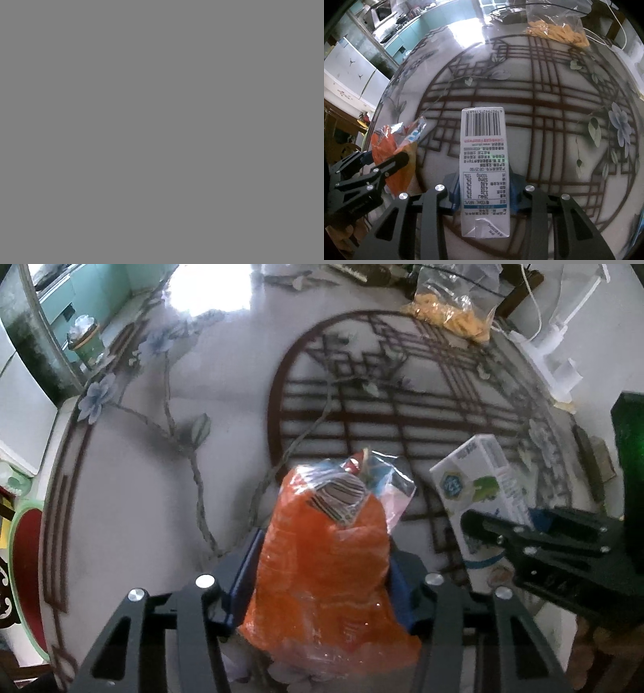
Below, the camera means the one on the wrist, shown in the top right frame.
Who's farther from the camera here, the surface at (x=525, y=196) or the table @ (x=553, y=124)?
A. the surface at (x=525, y=196)
B. the table @ (x=553, y=124)
=> B.
What is the distance between the camera and the surface at (x=414, y=93)?
A. 22.7 centimetres
B. 63.0 centimetres
C. 37.8 centimetres
D. 13.6 centimetres
=> A.
From this vantage point, how far off is the surface at (x=389, y=68)?
A. 176.9 centimetres
B. 77.4 centimetres
C. 117.0 centimetres
D. 267.5 centimetres
=> C.
Give me the range from the camera to the surface at (x=456, y=81).
A. 20.3 centimetres
B. 5.0 centimetres
C. 10.1 centimetres
D. 2.5 centimetres
=> A.
